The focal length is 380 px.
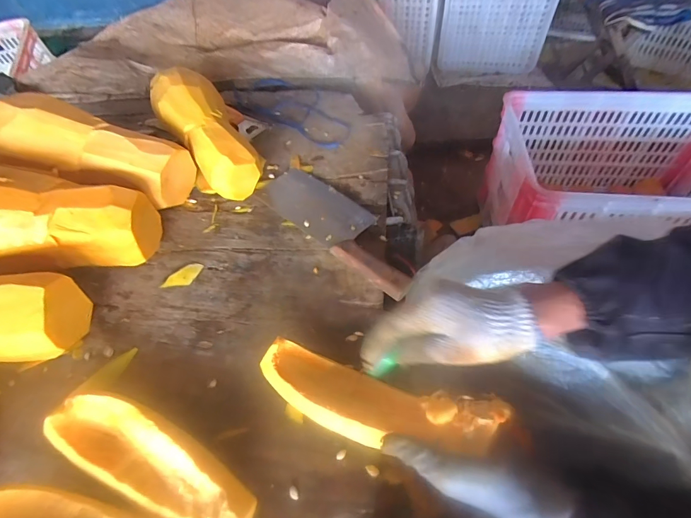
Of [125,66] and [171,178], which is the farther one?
[125,66]

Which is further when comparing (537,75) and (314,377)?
(537,75)

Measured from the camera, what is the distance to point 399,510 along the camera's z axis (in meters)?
0.460

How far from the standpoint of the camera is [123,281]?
531 mm

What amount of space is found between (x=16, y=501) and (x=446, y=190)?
41.88 inches

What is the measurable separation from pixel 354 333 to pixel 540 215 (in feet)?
1.511

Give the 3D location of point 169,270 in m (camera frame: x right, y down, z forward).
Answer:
(-0.250, 0.017, 0.533)

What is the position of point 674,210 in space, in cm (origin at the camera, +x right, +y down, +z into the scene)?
(57.0, -8.5, 65.0)

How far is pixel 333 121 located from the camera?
2.406 feet

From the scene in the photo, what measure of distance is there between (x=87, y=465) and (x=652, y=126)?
1.252 meters

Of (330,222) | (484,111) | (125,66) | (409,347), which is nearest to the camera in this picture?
(409,347)

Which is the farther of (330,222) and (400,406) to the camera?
(330,222)

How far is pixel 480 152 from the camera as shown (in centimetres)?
116.5

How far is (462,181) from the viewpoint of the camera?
1.135m

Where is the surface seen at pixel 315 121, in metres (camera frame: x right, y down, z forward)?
(-0.058, -0.267, 0.732)

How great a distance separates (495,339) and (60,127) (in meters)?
0.635

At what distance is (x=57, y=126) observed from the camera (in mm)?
539

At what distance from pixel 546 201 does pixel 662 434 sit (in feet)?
1.475

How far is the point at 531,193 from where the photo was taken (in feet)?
2.271

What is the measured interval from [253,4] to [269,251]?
0.750m

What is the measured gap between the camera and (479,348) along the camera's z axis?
0.311 m

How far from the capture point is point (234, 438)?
399mm

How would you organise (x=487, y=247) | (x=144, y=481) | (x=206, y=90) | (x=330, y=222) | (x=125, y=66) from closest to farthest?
(x=144, y=481), (x=487, y=247), (x=330, y=222), (x=206, y=90), (x=125, y=66)
